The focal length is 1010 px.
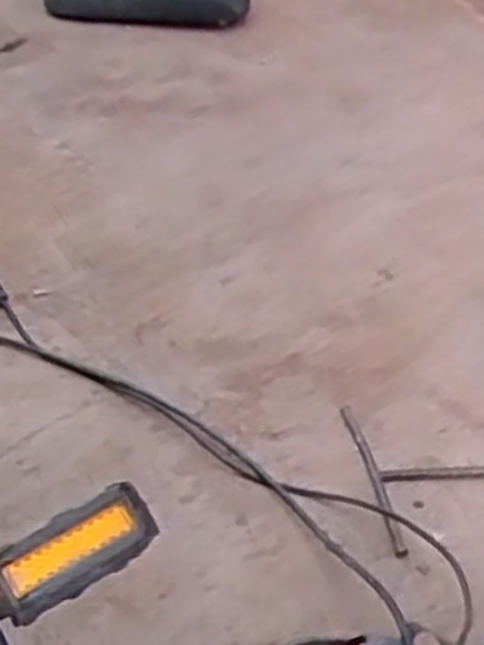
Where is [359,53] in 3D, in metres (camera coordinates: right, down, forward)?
(0.178, -0.409, 1.601)

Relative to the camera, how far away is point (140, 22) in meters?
1.58

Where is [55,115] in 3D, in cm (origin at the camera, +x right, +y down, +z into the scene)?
(-25.4, -27.9, 139.5)

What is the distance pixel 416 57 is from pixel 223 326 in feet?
2.44

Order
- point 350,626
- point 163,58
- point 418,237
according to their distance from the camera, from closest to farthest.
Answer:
point 350,626 < point 418,237 < point 163,58

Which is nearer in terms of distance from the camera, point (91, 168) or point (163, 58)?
point (91, 168)

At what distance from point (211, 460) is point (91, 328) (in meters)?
0.22

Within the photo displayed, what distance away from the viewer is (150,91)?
4.813ft

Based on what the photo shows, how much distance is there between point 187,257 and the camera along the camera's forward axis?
1.18 m

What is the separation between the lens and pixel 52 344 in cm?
101.8

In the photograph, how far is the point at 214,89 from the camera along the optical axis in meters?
1.48

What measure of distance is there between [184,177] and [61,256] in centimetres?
23.1

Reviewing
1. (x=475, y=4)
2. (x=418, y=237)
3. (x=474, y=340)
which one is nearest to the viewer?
(x=474, y=340)

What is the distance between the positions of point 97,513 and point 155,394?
2.079ft

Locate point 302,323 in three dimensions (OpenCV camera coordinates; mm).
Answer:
(64, 2, 1090)

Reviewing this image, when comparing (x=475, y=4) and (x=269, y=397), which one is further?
(x=475, y=4)

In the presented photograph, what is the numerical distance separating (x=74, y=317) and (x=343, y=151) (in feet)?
1.62

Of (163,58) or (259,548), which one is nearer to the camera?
(259,548)

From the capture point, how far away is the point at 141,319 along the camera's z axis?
3.539 ft

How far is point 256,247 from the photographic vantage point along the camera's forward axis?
1.19 meters

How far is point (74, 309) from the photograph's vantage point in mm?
1070

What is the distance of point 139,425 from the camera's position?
94.1 cm

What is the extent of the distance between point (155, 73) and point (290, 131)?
23.4 centimetres
